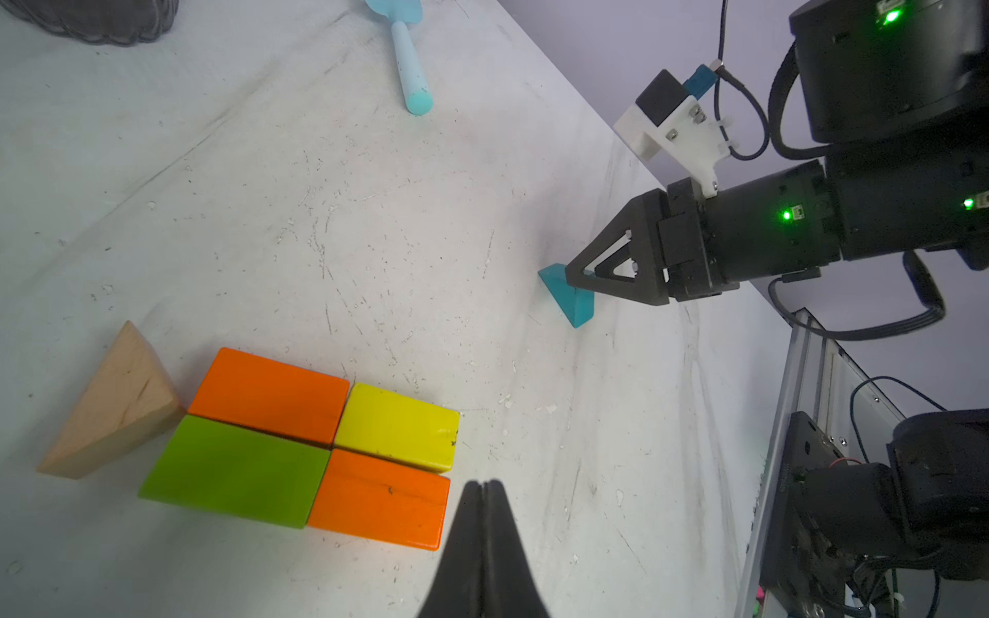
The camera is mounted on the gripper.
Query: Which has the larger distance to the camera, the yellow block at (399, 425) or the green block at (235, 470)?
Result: yellow block
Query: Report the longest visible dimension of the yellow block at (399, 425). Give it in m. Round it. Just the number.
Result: 0.06
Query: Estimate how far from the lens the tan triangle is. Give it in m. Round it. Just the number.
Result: 0.14
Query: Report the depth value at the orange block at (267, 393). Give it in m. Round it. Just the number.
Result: 0.16
